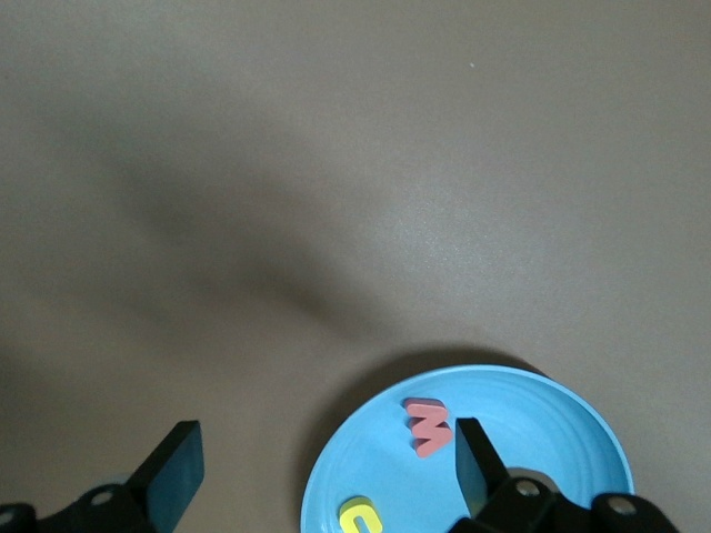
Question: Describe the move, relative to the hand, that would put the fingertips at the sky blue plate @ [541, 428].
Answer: 12.4 cm to the right; 4.9 cm down; 9.0 cm forward

